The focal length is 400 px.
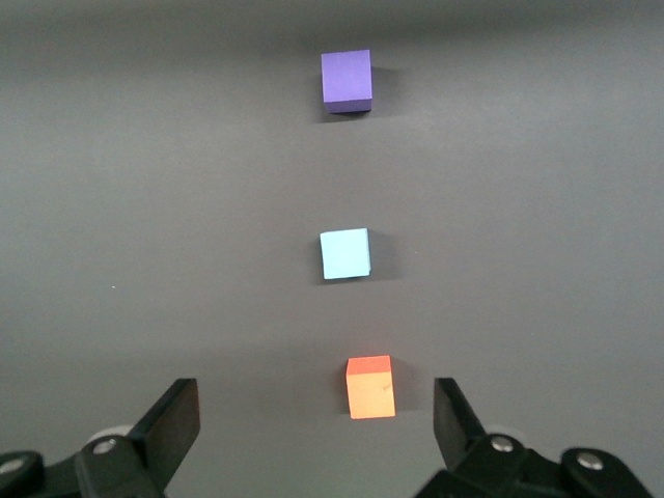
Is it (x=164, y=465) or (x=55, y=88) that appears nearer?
(x=164, y=465)

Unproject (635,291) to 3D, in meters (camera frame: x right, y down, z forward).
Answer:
(0.418, 0.056, 0.553)

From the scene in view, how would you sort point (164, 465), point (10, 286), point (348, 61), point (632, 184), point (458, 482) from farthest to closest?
point (10, 286)
point (632, 184)
point (348, 61)
point (164, 465)
point (458, 482)

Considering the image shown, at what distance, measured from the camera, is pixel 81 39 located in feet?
1.915

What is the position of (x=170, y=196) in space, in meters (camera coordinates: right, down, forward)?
(-0.244, -0.081, 0.596)

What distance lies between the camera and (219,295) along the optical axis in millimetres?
606

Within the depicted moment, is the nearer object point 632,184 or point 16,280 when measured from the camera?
point 632,184

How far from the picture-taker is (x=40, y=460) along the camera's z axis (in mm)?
106

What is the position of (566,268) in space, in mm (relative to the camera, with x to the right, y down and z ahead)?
(325, 25, 558)

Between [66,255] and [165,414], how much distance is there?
0.616 metres

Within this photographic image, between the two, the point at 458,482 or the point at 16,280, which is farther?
the point at 16,280

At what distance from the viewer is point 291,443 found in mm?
621

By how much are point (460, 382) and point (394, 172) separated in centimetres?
32.0

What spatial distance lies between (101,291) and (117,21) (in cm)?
40.1

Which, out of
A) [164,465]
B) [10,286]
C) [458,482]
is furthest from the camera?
[10,286]

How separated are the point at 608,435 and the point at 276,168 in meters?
0.617

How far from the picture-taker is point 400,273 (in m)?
0.579

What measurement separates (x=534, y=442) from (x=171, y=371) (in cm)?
56.0

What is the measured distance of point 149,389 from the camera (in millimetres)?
632

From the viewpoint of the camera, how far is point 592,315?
0.561m

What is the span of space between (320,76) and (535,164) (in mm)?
322

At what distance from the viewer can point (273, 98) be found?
0.569 m

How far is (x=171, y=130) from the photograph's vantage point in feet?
1.921
